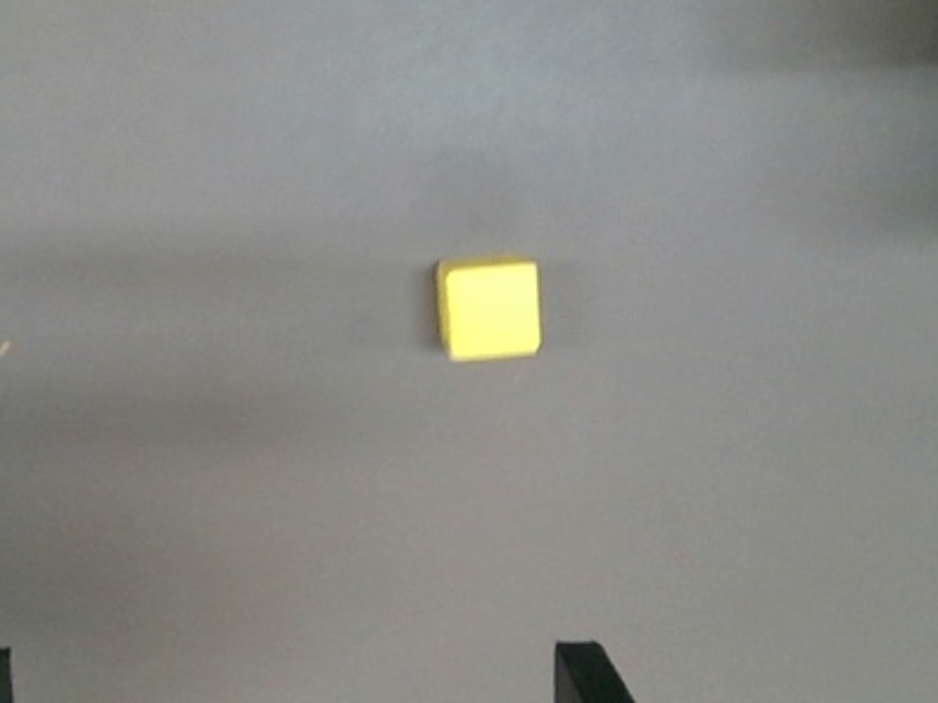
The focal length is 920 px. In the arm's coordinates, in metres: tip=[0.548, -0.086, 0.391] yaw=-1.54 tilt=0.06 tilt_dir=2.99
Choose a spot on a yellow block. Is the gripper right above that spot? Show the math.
Yellow block: pixel (490, 298)
Spot straight below the gripper: (328, 307)
Gap right in the image ≈ 0.091 m
Gap up in the image ≈ 0.011 m
Image right, in the arm's axes = (cos(yaw), sin(yaw)) = (cos(-1.54), sin(-1.54)) = (0.031, -1.000)
Image up, in the arm's axes = (-sin(yaw), cos(yaw)) = (1.000, 0.031)
Move = gap right * image right + gap up * image up = 0.091 * (0.031, -1.000) + 0.011 * (1.000, 0.031) = (0.014, -0.091) m
Goal = tip + move = (0.548, -0.086) + (0.014, -0.091) = (0.562, -0.177) m
Distance to move = sqrt(0.014^2 + (-0.091)^2) = 0.092 m
Lined up (within 0.02 m)? 0.092 >= 0.02, so no
